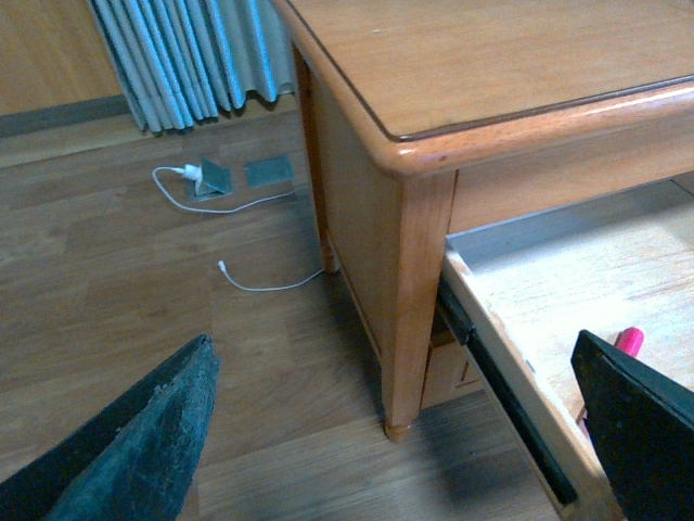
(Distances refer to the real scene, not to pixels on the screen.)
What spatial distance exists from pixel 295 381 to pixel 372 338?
0.193 m

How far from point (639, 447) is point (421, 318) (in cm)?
30.7

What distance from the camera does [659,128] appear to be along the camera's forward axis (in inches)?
12.02

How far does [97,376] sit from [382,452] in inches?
20.26

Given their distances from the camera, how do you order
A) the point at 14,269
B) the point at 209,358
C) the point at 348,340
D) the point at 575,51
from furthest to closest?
the point at 14,269
the point at 348,340
the point at 575,51
the point at 209,358

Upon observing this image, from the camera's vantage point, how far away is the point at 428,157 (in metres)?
0.245

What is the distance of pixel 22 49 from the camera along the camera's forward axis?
112.6cm

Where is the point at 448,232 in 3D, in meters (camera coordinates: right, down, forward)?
(0.075, -0.025, 0.318)

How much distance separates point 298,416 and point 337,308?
220 millimetres

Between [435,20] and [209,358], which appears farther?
[435,20]

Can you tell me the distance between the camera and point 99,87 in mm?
1242

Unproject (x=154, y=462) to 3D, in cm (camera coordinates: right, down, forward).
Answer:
(-3.4, 3.5, 7.7)

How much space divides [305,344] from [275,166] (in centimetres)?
58.5

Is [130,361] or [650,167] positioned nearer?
[650,167]

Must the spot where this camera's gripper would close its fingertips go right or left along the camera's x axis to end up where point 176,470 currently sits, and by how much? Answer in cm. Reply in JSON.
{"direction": "left", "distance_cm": 4.3}

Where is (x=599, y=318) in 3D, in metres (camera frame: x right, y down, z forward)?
(0.230, 0.047, 0.391)

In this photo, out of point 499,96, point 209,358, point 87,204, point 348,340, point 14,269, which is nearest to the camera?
point 209,358

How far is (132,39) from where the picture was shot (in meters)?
1.093

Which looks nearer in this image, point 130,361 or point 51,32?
point 130,361

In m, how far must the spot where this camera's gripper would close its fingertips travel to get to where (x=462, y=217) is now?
0.227

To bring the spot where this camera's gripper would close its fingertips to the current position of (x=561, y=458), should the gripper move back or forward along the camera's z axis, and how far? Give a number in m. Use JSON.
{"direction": "forward", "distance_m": 0.160}

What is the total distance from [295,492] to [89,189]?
0.968 meters

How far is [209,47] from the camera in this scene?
1.201m

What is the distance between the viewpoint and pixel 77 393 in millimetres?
736

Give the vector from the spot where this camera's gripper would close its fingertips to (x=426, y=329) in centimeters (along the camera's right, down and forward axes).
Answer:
(6.5, 3.7, 30.0)

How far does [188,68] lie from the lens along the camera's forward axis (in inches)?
47.87

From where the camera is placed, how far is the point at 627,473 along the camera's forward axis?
0.269 ft
